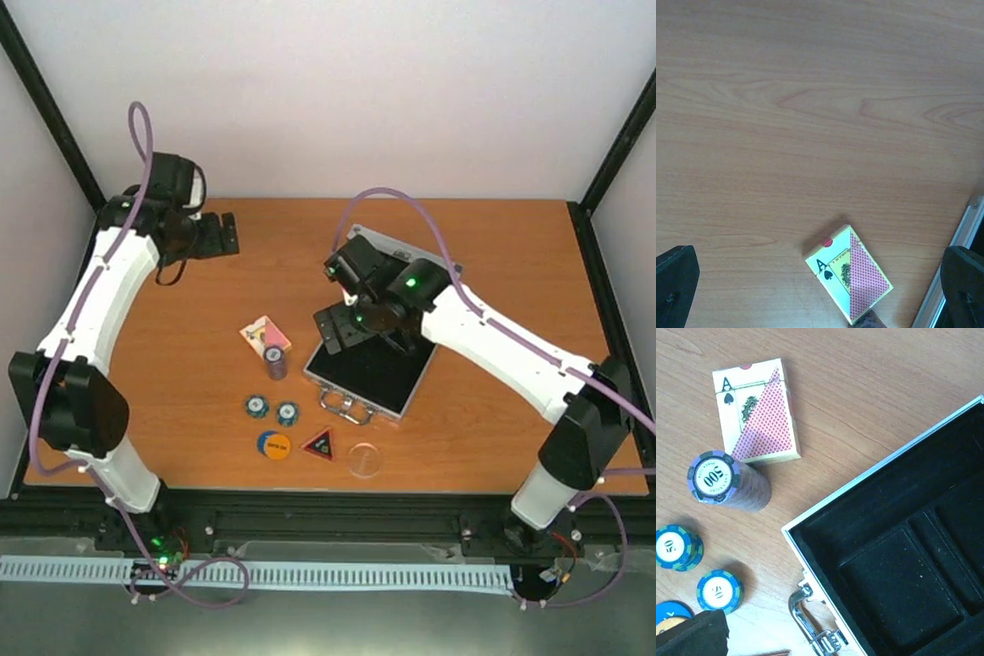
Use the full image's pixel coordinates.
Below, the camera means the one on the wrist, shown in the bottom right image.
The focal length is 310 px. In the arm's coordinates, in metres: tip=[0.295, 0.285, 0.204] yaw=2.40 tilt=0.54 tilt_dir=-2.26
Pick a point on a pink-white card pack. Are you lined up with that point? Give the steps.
Pink-white card pack: at (755, 411)
Going straight down, the gripper lands at: (877, 573)
Error right in the picture ≈ -0.110 m
Error up in the picture ≈ 0.144 m
Picture right, in the arm's axes = (cos(yaw), sin(yaw)) = (cos(2.40), sin(2.40)) = (-0.737, 0.675)
Picture up, in the arm's axes = (-sin(yaw), cos(yaw)) = (-0.675, -0.737)
Move = error right * picture right + error up * picture up = -0.110 * (-0.737, 0.675) + 0.144 * (-0.675, -0.737) = (-0.016, -0.180) m
New position = tip + move = (0.295, 0.285) + (-0.016, -0.180) = (0.279, 0.105) m
Distance to move = sqrt((-0.016)^2 + (-0.180)^2) = 0.181 m
Lined up (within 0.02 m)? 0.181 >= 0.02, so no
